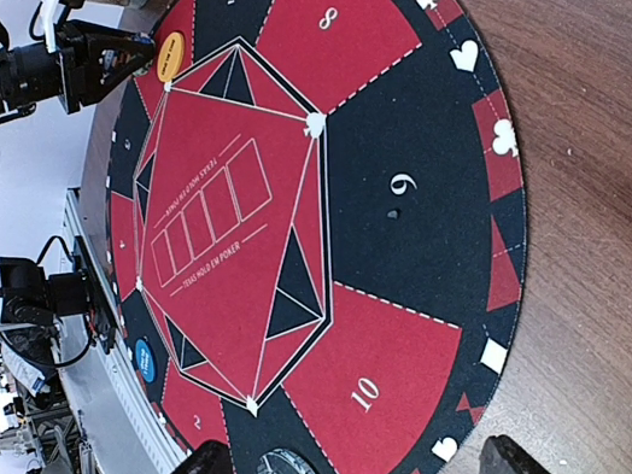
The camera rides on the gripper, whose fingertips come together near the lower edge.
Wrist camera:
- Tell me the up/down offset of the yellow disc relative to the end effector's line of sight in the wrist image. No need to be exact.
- 12 cm up
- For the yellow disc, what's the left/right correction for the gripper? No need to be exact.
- 17 cm left
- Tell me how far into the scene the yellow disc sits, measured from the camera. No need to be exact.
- 33 cm
